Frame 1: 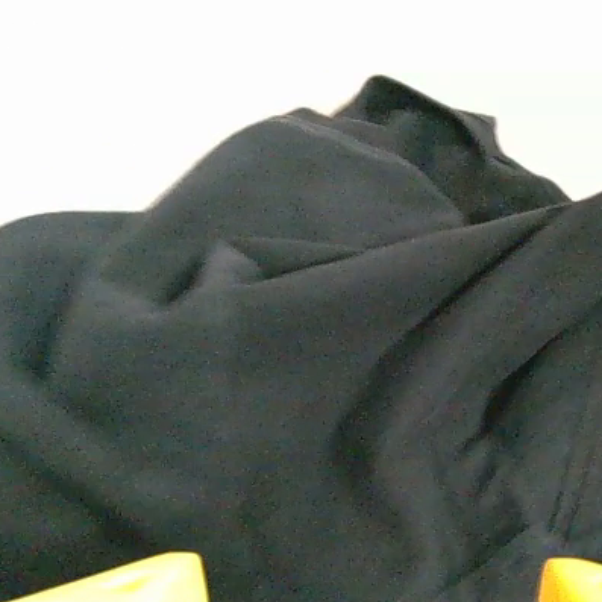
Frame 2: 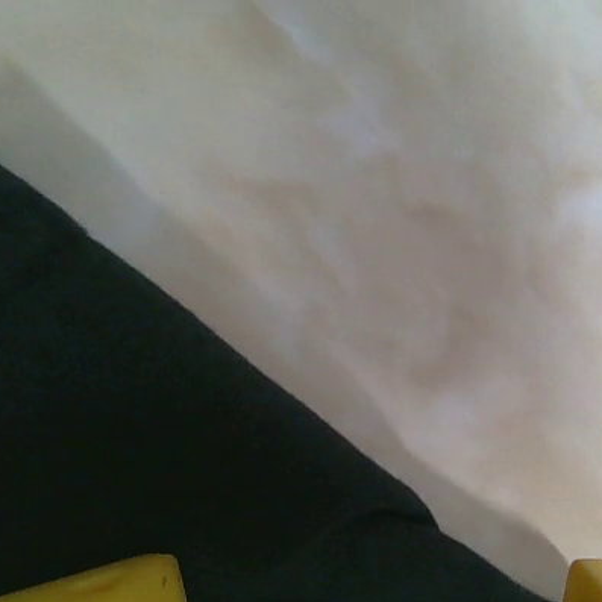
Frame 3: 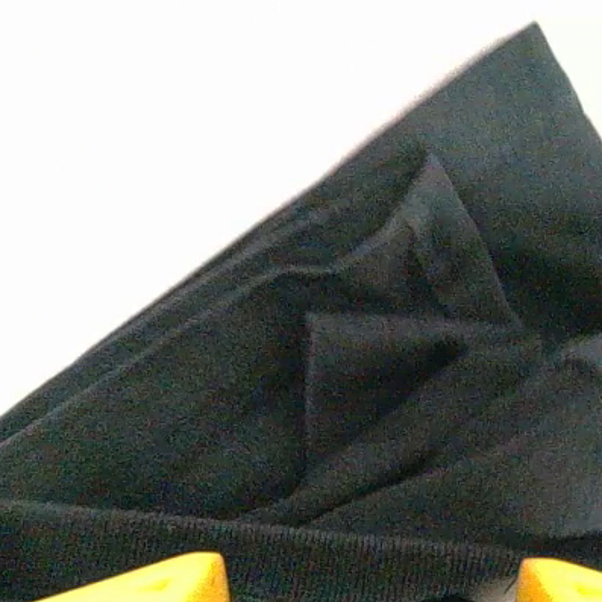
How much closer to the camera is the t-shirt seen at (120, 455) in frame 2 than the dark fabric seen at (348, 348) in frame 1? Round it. 4 inches
